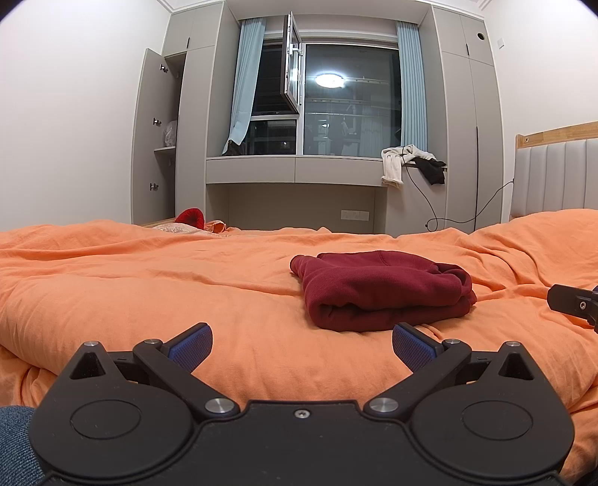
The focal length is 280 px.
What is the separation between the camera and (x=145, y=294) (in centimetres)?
29.2

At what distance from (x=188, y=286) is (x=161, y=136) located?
229.6cm

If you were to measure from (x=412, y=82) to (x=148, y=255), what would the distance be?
257.3 cm

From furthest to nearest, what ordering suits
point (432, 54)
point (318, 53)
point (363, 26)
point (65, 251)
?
point (318, 53)
point (363, 26)
point (432, 54)
point (65, 251)

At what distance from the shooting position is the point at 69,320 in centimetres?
20.7

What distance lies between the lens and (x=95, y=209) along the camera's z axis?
1462 millimetres

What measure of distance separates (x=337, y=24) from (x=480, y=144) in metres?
1.811

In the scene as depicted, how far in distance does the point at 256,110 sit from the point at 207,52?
2.774 feet

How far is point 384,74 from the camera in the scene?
7.870 feet

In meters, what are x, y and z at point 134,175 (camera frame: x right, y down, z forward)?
(-1.323, -0.657, 1.807)

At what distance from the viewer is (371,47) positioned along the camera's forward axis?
222.4 centimetres

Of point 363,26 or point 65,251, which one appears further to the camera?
point 363,26

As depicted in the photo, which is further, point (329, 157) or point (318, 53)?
point (318, 53)

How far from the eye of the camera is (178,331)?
229 mm

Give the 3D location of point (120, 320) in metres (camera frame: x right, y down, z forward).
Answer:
(-0.179, 0.060, 0.224)

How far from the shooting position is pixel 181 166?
6.408ft

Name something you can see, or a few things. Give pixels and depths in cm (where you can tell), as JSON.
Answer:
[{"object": "orange bedspread", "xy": [150, 284], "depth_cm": 33.4}, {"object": "padded headboard", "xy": [557, 180]}, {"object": "dark red garment", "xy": [381, 292], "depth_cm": 28.5}]

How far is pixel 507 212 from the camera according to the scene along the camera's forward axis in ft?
5.681
